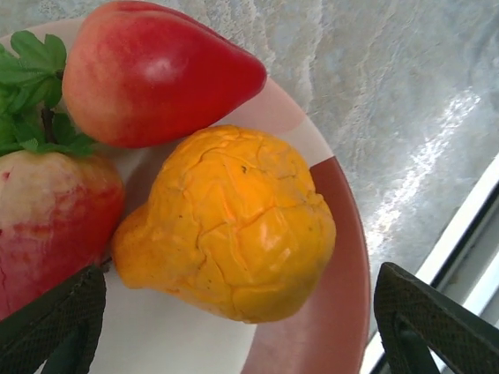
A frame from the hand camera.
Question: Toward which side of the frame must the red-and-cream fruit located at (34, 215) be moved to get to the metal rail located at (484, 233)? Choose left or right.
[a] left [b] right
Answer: b

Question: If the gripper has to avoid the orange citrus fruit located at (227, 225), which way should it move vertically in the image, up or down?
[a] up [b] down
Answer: b

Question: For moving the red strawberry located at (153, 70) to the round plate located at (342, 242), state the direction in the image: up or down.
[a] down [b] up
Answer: a

